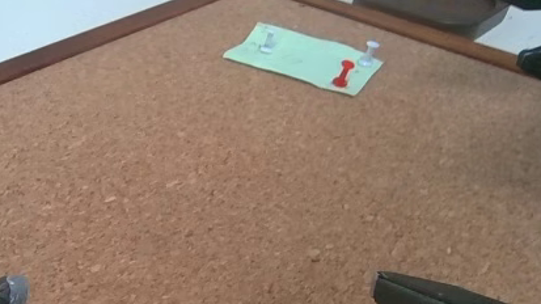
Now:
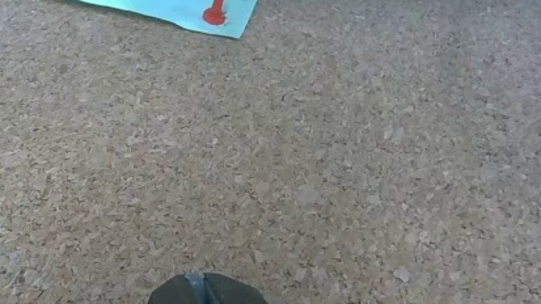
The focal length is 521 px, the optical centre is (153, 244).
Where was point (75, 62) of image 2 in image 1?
[247, 97]
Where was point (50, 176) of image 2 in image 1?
[229, 151]
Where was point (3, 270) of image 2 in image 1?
[202, 189]
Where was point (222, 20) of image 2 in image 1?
[344, 85]
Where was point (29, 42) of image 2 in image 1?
[220, 83]
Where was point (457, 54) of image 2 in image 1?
[507, 124]
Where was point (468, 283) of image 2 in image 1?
[473, 239]
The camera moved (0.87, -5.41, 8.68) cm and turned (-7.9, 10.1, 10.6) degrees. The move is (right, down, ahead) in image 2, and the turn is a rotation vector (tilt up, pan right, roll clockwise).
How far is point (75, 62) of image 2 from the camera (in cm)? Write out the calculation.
Same point in image 1: (247, 97)
Lens distortion: small
Without the rotation = (247, 97) rotated by (7.9, -10.1, -10.6) degrees = (120, 11)
Parallax in y = 11 − 62 = -51 px
Pixels from centre = 11 − 244 = -233 px
Depth = (focal length × move down − pixels from centre × move ahead) ÷ parallax = (521 × (-5.41) − (-233) × 8.68) ÷ (-51) = (-2818.61 − (-2022.44)) ÷ (-51) = -796.17 ÷ (-51) = 15.6 cm
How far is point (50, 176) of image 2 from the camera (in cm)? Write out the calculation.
Same point in image 1: (229, 151)
Lens distortion: small
Without the rotation = (229, 151) rotated by (7.9, -10.1, -10.6) degrees = (112, 71)
Parallax in y = 71 − 176 = -105 px
Pixels from centre = 71 − 244 = -173 px
Depth = (focal length × move down − pixels from centre × move ahead) ÷ parallax = (521 × (-5.41) − (-173) × 8.68) ÷ (-105) = (-2818.61 − (-1501.64)) ÷ (-105) = -1316.97 ÷ (-105) = 12.5 cm
